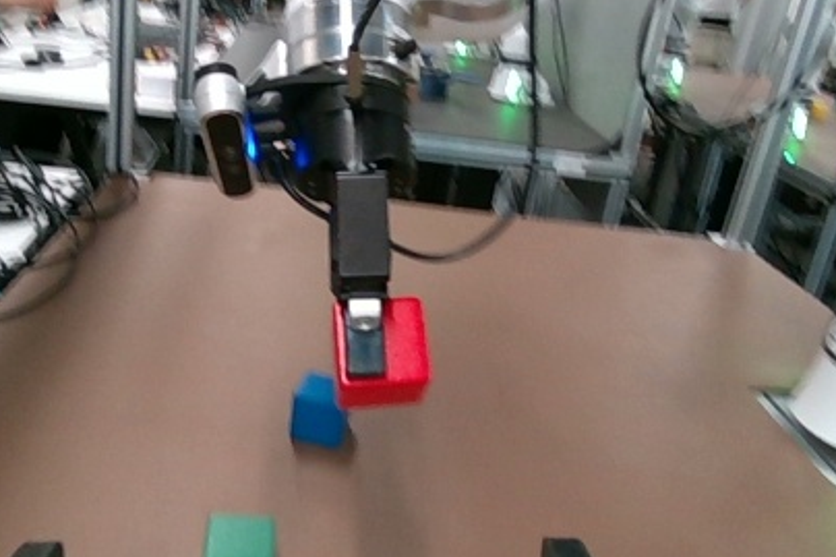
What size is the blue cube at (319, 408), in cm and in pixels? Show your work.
Actual span ≈ 6.9 cm
Opposite edges: (319, 373), (319, 446)
Span in pixels = 446 - 373 = 73 px
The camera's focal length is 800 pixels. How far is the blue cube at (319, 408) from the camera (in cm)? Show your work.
Distance from the camera = focal length · actual span / span in pixels = 800 · 6.9 / 73 = 75.6 cm
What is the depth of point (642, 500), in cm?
76.6
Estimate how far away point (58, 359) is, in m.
0.87
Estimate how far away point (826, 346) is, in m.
0.92
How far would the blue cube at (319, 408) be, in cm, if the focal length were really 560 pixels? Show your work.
Distance from the camera = focal length · actual span / span in pixels = 560 · 6.9 / 73 = 52.9 cm
